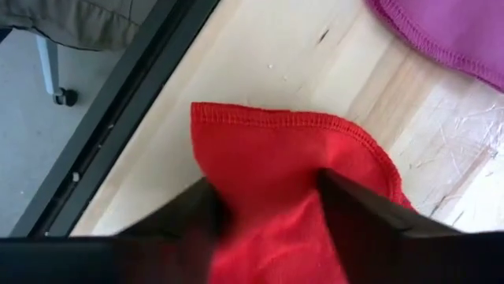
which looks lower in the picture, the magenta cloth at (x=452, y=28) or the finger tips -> the finger tips
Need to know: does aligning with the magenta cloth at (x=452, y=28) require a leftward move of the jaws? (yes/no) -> no
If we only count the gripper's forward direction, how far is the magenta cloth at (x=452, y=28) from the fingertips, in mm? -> approx. 17 millimeters
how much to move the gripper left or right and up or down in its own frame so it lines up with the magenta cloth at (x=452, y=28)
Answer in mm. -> right by 72 millimeters / up by 62 millimeters
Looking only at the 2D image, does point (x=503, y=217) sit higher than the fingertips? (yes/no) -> no
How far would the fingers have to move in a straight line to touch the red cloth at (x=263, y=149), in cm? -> approx. 2.1 centimeters
